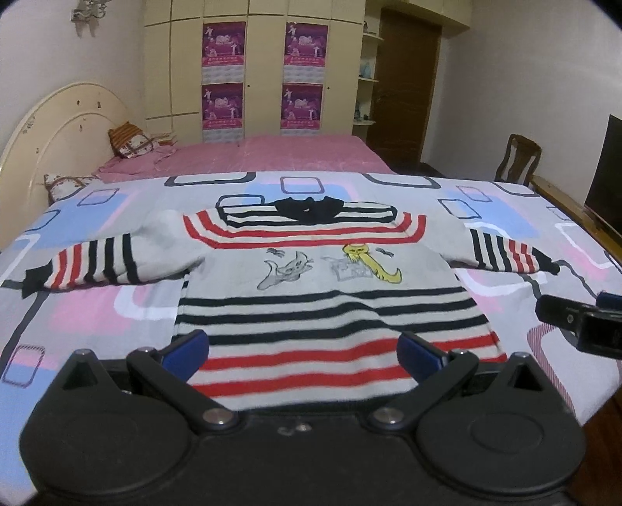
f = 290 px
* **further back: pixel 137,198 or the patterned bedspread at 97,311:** Pixel 137,198
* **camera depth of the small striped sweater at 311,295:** 40.7 centimetres
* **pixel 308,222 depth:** 57.4 centimetres
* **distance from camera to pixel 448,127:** 303.6 centimetres
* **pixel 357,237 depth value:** 54.1 centimetres
